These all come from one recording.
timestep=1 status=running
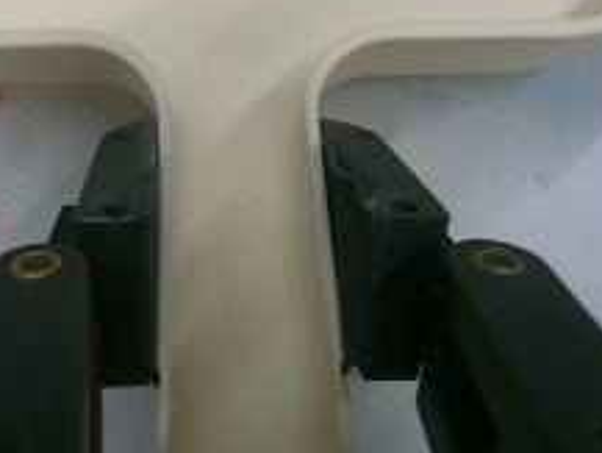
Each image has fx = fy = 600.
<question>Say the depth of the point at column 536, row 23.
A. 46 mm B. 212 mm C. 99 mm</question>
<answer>C</answer>
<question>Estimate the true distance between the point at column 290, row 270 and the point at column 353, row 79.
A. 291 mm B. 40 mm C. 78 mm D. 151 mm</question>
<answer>B</answer>
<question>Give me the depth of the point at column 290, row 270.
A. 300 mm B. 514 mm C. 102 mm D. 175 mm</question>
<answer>C</answer>
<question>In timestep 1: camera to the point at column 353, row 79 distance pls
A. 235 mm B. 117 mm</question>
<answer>B</answer>
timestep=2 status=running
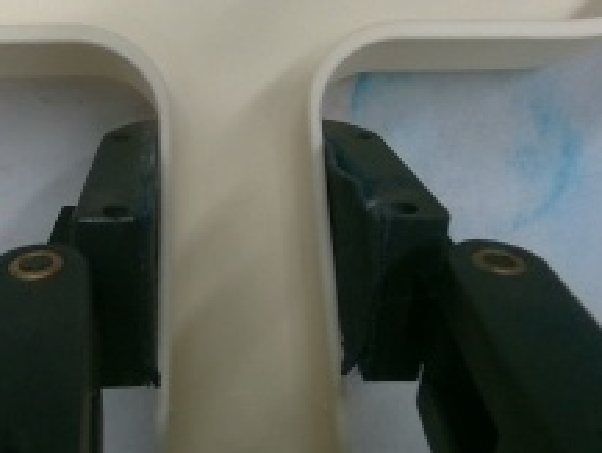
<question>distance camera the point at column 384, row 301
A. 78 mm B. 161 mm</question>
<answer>A</answer>
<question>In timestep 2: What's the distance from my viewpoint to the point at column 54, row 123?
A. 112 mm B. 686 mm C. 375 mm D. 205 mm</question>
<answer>A</answer>
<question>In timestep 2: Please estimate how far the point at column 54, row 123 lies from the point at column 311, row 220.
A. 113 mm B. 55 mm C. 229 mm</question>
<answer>B</answer>
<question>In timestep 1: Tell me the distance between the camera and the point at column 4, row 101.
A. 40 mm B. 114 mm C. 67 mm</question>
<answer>B</answer>
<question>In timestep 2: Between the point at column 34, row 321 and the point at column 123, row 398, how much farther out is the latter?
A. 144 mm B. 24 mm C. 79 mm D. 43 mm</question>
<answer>D</answer>
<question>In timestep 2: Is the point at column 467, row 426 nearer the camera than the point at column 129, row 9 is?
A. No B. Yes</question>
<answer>B</answer>
